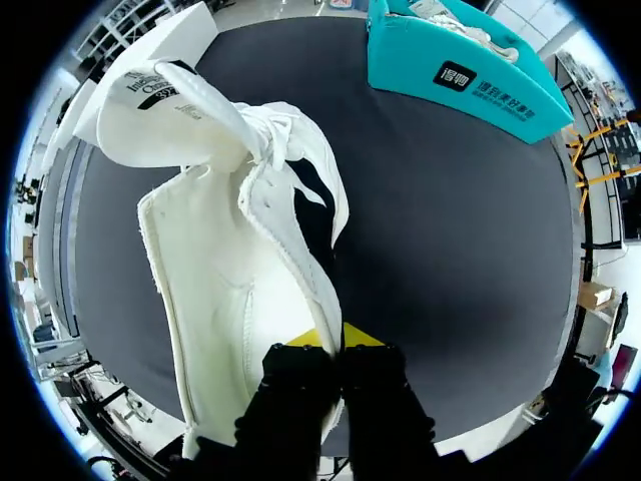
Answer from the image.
[request] Compute the depth of the spot at pixel (x=507, y=289) in camera coordinates.
[reply] 27 centimeters
[request] Compute the depth of the spot at pixel (x=389, y=314) in camera coordinates.
[reply] 27 centimeters
[request] Compute the depth of the spot at pixel (x=465, y=170) in camera coordinates.
[reply] 28 centimeters
